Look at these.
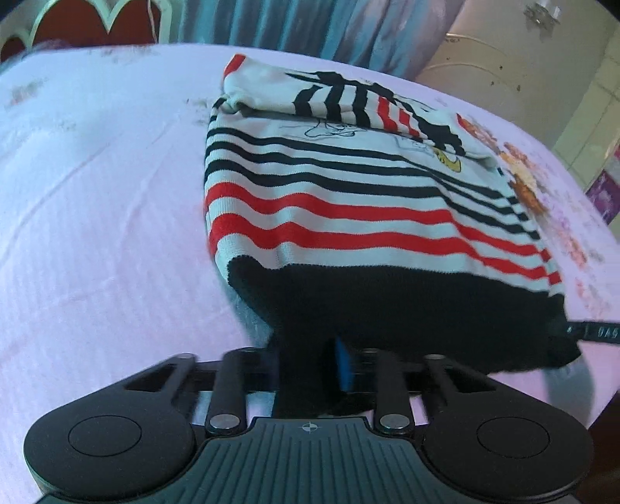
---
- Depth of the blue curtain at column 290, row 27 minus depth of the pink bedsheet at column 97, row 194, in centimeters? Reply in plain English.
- About 101.8 centimetres.
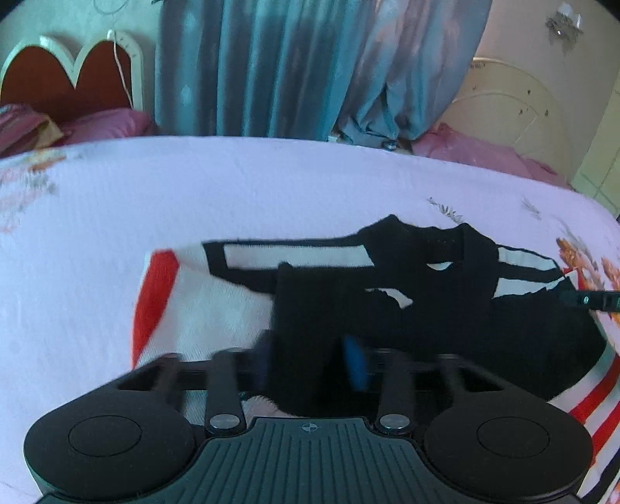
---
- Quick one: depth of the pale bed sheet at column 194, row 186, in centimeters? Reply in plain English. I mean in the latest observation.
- Somewhere near 25.0 centimetres.
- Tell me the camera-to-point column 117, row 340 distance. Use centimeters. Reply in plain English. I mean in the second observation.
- It's 13.9 centimetres away.
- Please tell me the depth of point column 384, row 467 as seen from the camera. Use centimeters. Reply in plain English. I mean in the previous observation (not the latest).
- 4.6 centimetres from the camera.
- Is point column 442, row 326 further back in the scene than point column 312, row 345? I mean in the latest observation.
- Yes.
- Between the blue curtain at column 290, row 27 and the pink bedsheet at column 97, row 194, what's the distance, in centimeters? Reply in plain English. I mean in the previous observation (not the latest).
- They're about 163.2 centimetres apart.
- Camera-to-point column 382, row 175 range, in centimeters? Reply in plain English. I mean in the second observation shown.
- It's roughly 32.5 centimetres from the lens.
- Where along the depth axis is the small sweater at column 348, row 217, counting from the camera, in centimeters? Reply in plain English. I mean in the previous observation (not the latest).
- Maybe 21.5 centimetres.
